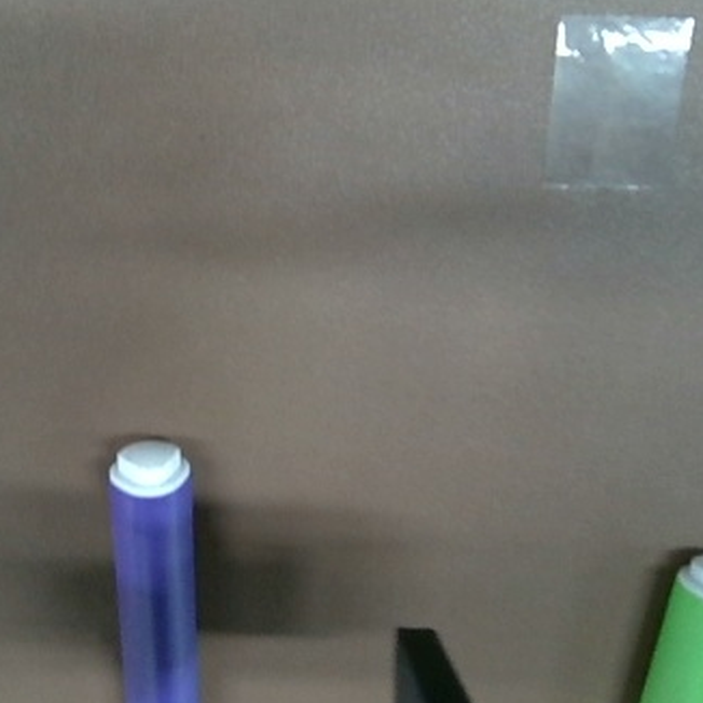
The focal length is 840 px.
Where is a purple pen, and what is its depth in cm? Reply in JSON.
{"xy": [152, 488], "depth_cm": 15.9}
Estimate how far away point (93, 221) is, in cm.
15.1
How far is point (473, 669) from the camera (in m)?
0.185
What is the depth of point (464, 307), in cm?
16.0
